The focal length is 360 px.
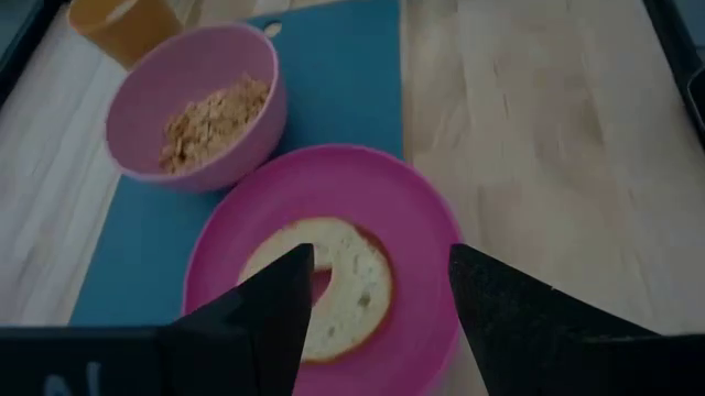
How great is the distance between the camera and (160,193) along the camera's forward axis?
333 millimetres

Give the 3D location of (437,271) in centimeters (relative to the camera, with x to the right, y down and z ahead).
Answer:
(5.4, 4.6, 23.2)

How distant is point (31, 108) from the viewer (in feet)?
1.458

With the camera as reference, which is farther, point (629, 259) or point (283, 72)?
point (283, 72)

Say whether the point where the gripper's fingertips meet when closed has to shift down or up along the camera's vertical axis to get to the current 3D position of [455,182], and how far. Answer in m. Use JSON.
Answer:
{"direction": "up", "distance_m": 0.034}

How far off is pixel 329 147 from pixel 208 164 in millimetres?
88

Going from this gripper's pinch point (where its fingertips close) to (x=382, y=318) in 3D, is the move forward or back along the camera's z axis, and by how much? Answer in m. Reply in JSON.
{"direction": "forward", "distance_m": 0.104}

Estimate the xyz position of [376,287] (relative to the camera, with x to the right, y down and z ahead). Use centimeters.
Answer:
(1.3, 5.4, 22.1)

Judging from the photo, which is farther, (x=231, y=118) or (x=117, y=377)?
(x=231, y=118)

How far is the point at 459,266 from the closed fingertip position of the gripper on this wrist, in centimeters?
2.2

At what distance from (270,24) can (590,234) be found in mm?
375

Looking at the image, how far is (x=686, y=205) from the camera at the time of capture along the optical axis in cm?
23.1

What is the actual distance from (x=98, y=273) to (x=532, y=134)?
1.261 feet

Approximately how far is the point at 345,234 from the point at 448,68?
18.7cm

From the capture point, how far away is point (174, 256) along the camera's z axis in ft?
0.986

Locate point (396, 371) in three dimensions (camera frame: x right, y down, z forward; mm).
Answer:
(24, 98, 205)

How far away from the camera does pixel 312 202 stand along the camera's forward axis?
0.917 feet

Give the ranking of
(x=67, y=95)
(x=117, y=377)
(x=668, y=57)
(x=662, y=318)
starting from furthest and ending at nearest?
(x=67, y=95) > (x=668, y=57) > (x=662, y=318) > (x=117, y=377)

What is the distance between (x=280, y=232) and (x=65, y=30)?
519 millimetres

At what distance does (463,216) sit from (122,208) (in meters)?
0.309

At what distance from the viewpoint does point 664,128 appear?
25.5 cm

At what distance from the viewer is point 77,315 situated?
299 millimetres

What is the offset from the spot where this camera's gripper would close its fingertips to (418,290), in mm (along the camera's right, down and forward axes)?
(31, 39, 121)

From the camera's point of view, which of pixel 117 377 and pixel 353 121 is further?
pixel 353 121

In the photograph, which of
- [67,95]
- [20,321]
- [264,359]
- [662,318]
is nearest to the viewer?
[264,359]

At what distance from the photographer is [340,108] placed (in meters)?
0.327

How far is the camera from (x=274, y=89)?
10.01 inches
